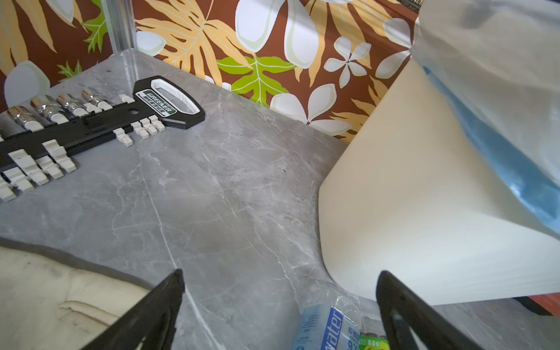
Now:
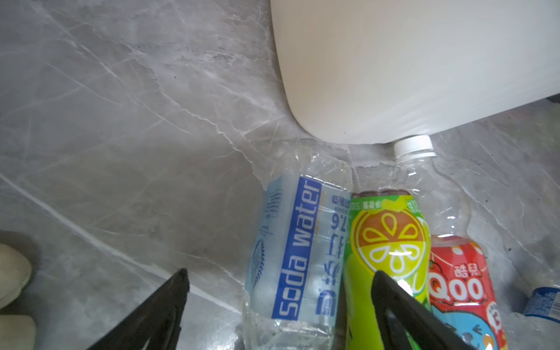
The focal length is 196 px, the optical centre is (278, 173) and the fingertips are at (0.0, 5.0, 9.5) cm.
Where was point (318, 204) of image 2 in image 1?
[340, 329]
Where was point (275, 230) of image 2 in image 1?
[313, 339]
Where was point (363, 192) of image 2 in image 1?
[368, 333]
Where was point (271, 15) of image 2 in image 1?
[318, 201]
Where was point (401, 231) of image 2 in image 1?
out of view
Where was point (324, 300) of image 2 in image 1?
out of view
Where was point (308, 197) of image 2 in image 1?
[335, 322]
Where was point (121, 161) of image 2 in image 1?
[225, 265]
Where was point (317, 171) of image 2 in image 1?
[341, 307]
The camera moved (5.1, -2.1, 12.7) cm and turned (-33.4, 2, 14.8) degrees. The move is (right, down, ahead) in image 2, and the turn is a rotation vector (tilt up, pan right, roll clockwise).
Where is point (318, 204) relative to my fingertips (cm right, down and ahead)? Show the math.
In image 1: (340, 329)
Lens distortion: small, but non-square pixels can throw off triangulation
Depth by eye ≈ 12.2 cm
Right of the camera ≈ 2.4 cm
Down from the camera ≈ 1.8 cm
Offset = (right, down, depth) − fingertips = (2.4, 1.8, 12.2) − (0.0, 5.0, 9.5) = (2.4, -3.2, 2.7) cm
Would the fingertips close on that exact spot? no
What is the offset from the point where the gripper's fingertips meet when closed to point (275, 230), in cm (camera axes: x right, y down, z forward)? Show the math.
In image 1: (313, 339)
Lens distortion: small
Corrected for the turn = (313, 339) rotated by (33.4, -2, -14.8) degrees = (318, 188)
Parallax in x = 318 − 275 = 43 px
Pixels from centre = 318 − 278 = 40 px
Depth = (focal length × move right − pixels from centre × move ahead) / parallax = (196 × 5.1 − 40 × 12.7) / 43 = (999.6 − 508) / 43 = 491.6 / 43 = 11.4 cm
Right of the camera ≈ -0.2 cm
Down from the camera ≈ 3.1 cm
Offset = (right, down, depth) − fingertips = (-0.2, 3.1, 11.4) − (0.0, 5.0, 9.5) = (-0.2, -1.9, 1.9) cm
Would the fingertips close on that exact spot? no
